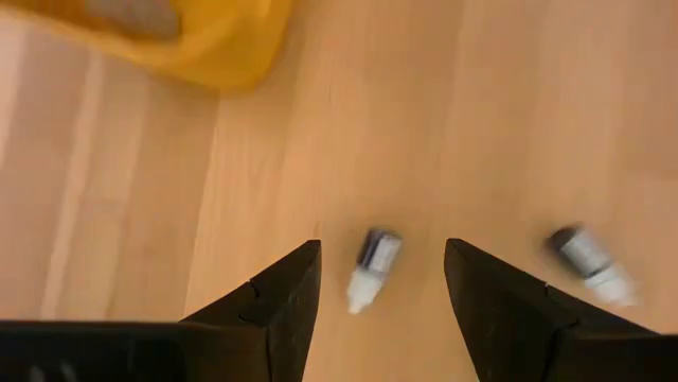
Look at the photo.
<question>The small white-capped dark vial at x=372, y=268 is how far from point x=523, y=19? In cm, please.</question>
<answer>17.1 centimeters.</answer>
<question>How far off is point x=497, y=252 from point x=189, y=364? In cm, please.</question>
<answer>19.1 centimeters.</answer>
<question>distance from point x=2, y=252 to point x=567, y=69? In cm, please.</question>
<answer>36.8 centimeters.</answer>
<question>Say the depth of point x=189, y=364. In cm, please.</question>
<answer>3.6 centimeters.</answer>
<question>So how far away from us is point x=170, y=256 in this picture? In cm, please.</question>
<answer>21.1 centimeters.</answer>
